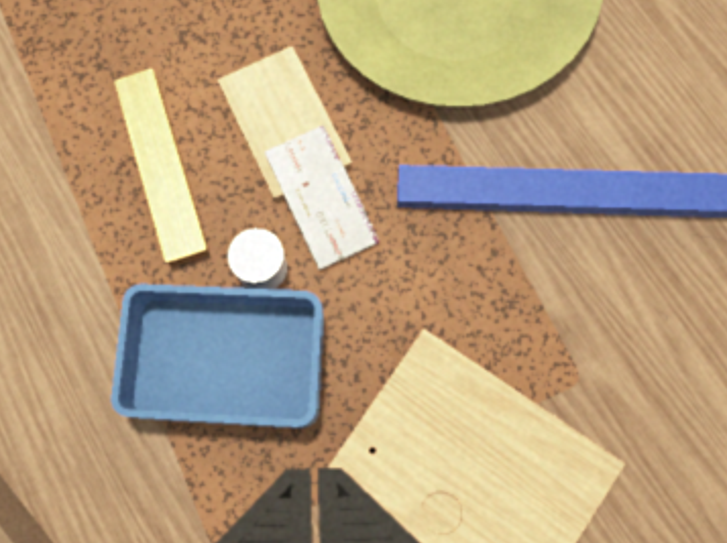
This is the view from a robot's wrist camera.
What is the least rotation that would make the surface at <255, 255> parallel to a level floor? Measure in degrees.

0

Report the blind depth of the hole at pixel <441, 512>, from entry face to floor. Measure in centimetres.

0.3

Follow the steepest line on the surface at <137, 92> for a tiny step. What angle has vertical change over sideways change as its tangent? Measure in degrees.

0

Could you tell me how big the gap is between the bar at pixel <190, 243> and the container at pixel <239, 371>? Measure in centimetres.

1.8

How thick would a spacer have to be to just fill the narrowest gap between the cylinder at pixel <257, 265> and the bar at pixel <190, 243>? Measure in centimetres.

1.8

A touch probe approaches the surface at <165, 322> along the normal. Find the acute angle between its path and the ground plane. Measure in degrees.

90

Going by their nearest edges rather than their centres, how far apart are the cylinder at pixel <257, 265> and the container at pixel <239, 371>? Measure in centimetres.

0.5

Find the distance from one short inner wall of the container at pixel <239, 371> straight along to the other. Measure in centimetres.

10.7

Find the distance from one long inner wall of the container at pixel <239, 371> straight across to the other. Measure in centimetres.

6.8

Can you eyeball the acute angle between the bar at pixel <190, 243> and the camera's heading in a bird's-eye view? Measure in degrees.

22

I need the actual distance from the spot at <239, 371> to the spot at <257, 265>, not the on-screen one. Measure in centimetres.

6.5

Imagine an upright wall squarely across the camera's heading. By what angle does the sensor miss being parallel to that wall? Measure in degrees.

75

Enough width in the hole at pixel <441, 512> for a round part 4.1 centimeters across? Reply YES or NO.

NO

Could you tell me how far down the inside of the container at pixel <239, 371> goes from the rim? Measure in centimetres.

2.6

